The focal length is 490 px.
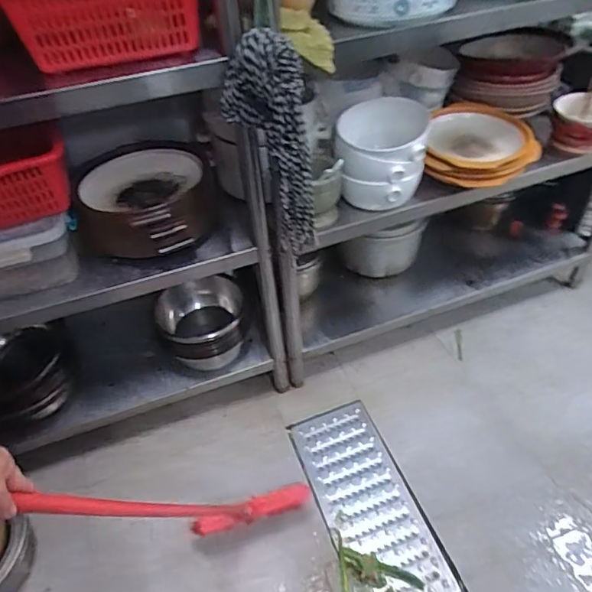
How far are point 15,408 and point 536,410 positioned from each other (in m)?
1.514

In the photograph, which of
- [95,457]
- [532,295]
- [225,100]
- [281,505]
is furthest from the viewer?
[532,295]

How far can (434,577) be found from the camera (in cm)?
123.8

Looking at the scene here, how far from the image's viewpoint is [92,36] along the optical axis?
2.693 ft

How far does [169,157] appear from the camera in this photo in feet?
4.243

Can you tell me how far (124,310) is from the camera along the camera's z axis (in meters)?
1.490

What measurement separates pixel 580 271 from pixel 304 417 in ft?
4.139

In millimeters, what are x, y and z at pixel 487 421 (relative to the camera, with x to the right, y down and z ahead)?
(597, 390, 1531)

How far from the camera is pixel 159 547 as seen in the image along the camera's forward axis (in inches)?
51.36

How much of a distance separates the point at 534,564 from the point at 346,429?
0.599m

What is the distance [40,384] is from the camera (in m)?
1.309

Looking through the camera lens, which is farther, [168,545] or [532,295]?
[532,295]

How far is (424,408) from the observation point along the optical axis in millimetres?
1577

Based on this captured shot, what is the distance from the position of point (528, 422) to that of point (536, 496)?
235mm

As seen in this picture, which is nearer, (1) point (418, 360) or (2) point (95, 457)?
(2) point (95, 457)

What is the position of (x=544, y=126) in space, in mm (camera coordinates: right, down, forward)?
(786, -535, 1551)

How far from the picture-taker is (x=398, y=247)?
162.3 cm

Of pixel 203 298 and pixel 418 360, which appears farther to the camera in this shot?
pixel 418 360

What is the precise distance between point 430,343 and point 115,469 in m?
1.120

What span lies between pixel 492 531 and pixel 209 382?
2.881ft

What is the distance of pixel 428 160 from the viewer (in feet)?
4.109

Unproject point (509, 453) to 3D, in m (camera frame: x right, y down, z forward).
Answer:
(0.631, 0.464, 1.450)

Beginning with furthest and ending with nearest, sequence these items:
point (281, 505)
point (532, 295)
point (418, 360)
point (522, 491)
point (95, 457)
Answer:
1. point (532, 295)
2. point (418, 360)
3. point (95, 457)
4. point (522, 491)
5. point (281, 505)
